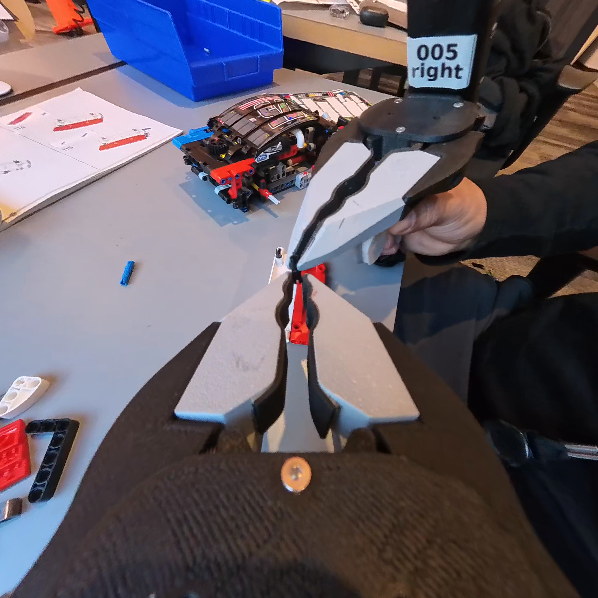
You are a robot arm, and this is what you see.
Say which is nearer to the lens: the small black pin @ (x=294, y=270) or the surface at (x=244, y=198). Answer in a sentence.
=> Of the small black pin @ (x=294, y=270) and the surface at (x=244, y=198), nearest the camera position is the small black pin @ (x=294, y=270).
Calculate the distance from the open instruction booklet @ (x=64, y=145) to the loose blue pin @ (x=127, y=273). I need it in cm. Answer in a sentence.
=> Measured point to point, the open instruction booklet @ (x=64, y=145) and the loose blue pin @ (x=127, y=273) are 24.0 cm apart.
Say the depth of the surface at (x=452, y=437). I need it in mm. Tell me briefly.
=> The surface at (x=452, y=437) sits 60 mm from the camera.
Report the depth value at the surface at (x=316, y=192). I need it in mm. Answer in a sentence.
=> The range from the camera to the surface at (x=316, y=192) is 147 mm.
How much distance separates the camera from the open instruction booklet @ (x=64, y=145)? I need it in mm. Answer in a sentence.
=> The open instruction booklet @ (x=64, y=145) is at a depth of 309 mm.
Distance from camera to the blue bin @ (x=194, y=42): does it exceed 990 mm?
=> Nope
